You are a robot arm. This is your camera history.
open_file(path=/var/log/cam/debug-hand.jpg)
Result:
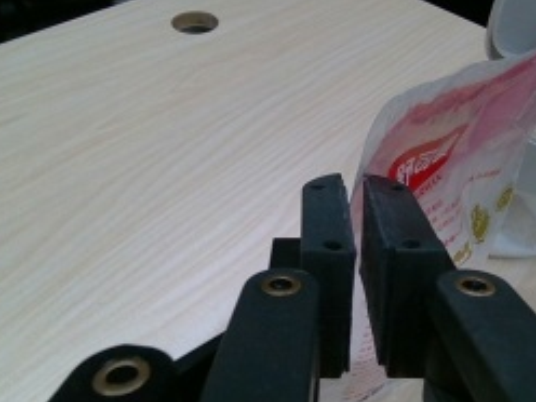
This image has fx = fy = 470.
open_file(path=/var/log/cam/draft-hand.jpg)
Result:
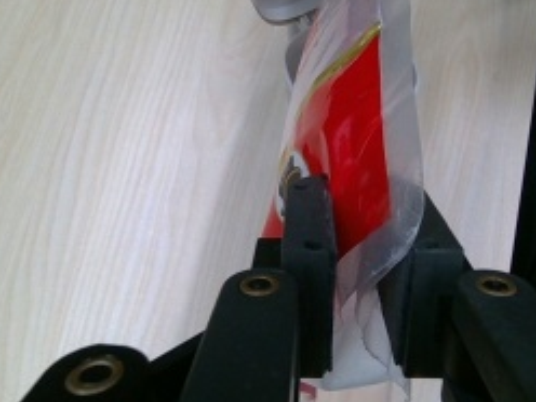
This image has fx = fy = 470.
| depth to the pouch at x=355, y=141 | 4 in |
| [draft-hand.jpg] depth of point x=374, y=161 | 4 in |
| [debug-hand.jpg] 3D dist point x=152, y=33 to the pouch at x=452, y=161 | 17 in |
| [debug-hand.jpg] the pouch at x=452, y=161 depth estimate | 5 in |
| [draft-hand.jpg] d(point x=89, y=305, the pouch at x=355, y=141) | 13 in |
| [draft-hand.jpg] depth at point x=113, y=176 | 15 in |
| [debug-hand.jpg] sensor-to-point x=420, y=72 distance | 18 in |
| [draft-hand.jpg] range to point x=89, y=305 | 14 in |
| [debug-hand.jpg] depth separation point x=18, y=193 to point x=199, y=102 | 3 in |
